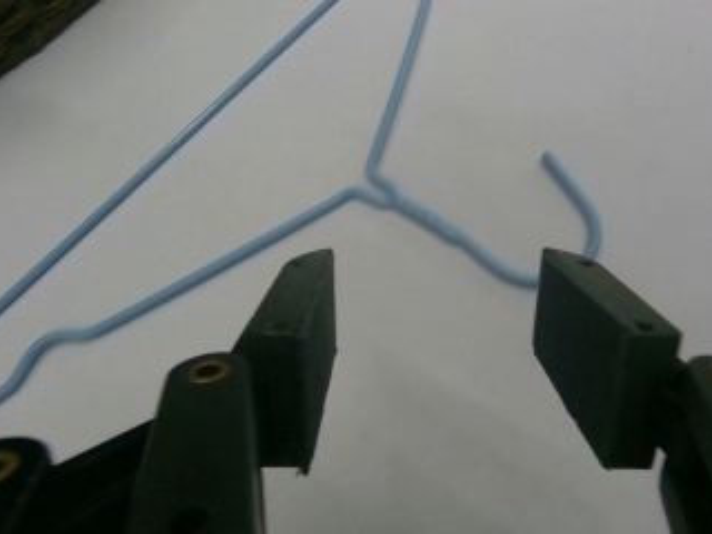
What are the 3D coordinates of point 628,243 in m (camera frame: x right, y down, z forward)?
(0.105, -0.009, 0.178)

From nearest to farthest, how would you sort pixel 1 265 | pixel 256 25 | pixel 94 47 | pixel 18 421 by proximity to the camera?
pixel 18 421
pixel 1 265
pixel 256 25
pixel 94 47

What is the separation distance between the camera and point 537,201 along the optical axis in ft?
0.638

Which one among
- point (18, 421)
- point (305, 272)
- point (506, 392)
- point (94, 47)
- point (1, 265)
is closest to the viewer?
point (305, 272)

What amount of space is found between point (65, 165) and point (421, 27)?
20.1 cm

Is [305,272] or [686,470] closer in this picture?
[686,470]

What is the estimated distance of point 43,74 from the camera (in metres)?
0.305

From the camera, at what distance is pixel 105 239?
23.5 centimetres

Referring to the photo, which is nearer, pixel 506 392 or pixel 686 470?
pixel 686 470

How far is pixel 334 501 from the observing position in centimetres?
16.1

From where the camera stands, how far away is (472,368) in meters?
0.170

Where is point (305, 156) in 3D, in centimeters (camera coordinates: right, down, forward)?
(-2.3, -5.2, 23.2)

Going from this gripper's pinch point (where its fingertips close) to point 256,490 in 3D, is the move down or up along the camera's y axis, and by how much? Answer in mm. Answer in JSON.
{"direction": "down", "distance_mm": 17}

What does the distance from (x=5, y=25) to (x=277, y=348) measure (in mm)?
336

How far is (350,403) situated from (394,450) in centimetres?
2.3

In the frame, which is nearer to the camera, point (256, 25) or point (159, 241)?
point (159, 241)

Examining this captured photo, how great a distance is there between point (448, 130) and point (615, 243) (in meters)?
0.089

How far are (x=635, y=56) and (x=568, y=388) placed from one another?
0.200 m

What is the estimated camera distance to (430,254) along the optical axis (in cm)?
19.4

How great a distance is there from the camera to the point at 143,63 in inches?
11.41

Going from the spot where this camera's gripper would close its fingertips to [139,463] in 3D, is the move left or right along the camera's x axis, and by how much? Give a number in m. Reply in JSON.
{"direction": "left", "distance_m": 0.046}

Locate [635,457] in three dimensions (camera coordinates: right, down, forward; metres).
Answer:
(0.044, 0.030, 0.073)

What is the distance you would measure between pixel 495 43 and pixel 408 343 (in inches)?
6.38

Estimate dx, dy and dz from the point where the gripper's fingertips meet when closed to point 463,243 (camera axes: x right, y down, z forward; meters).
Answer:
(0.026, -0.016, 0.081)

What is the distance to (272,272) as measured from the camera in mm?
207

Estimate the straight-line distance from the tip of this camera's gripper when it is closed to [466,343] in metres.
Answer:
0.071

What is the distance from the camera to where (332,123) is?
238mm
